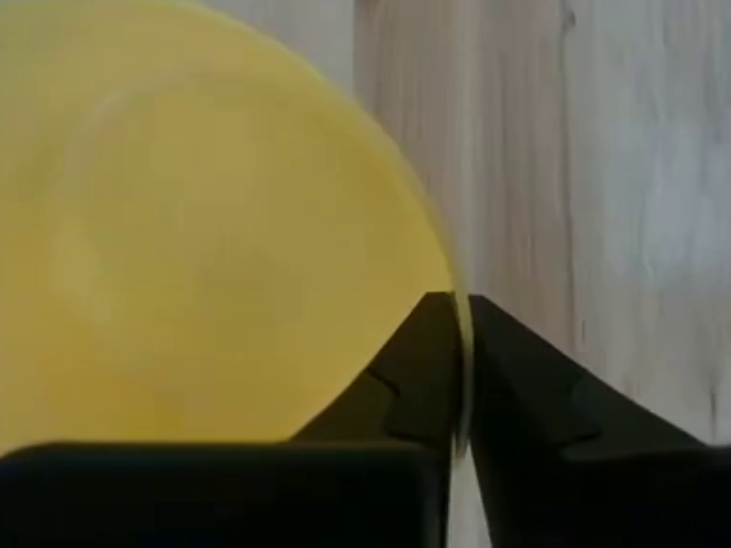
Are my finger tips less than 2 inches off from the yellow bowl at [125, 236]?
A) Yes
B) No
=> B) No
